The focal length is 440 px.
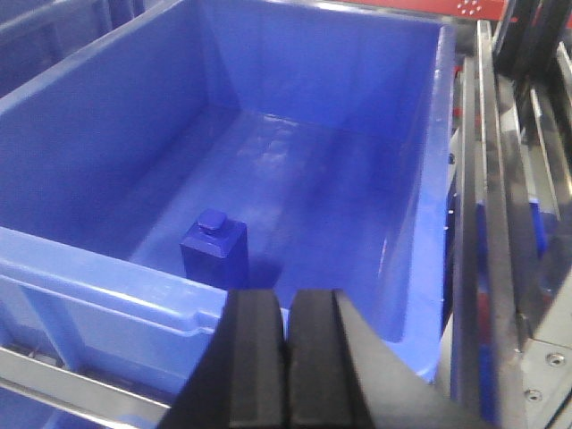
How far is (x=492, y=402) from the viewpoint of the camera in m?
0.34

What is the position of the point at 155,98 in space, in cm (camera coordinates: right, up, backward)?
(-15.8, 12.2, -54.0)

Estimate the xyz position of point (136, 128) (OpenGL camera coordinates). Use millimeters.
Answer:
(-172, 82, -512)

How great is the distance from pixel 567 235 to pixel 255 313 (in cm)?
31.8

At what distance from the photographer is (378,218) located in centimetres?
51.2

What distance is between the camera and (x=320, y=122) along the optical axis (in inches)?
25.47

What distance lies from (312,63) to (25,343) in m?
0.46

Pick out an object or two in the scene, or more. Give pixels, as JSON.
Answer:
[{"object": "red strip", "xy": [438, 6]}]

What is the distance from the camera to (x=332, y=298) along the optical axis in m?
0.10

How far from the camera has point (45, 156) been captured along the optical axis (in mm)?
389

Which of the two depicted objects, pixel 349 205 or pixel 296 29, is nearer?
pixel 349 205

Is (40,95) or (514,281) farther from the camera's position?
(514,281)

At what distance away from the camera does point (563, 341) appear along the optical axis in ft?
1.13

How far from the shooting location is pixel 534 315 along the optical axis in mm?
360

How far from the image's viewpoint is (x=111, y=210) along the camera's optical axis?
0.50m

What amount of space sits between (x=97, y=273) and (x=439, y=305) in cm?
17.7

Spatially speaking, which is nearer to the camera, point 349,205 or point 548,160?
point 349,205

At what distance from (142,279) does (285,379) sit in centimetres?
16.9
